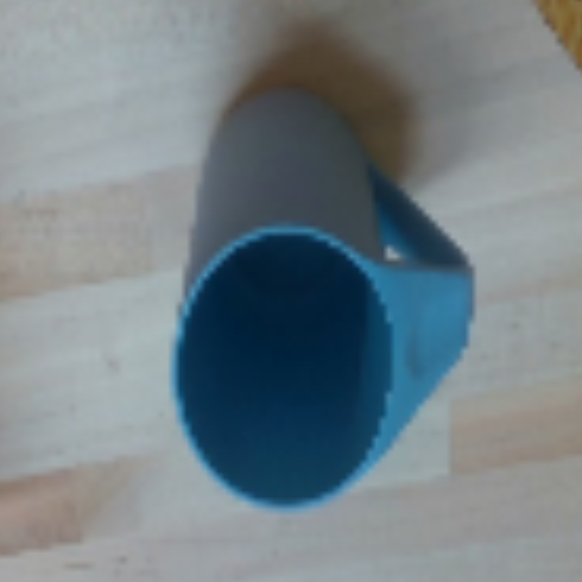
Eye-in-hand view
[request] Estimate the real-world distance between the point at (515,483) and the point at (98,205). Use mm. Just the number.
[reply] 243
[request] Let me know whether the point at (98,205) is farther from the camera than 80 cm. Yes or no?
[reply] no
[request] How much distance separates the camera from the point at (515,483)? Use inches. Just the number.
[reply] 16.5
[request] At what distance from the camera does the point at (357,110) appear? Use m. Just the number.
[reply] 0.364
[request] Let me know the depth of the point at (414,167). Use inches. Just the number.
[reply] 14.6
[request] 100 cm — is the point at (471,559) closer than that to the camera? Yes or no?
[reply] yes
